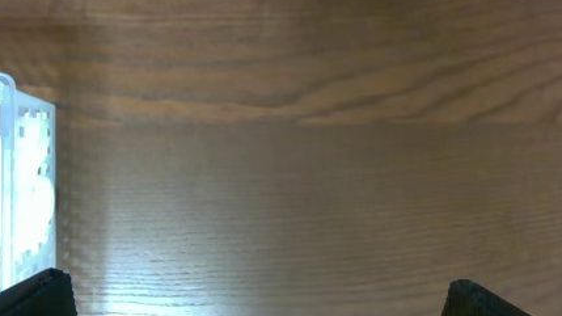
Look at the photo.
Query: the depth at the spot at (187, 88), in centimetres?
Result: 34 cm
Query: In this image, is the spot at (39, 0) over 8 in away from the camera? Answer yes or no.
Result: Yes
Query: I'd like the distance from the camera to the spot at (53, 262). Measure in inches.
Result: 13 in
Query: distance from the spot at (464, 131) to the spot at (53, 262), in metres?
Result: 0.35 m
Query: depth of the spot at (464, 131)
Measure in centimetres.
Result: 36 cm
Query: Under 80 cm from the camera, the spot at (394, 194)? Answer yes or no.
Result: Yes
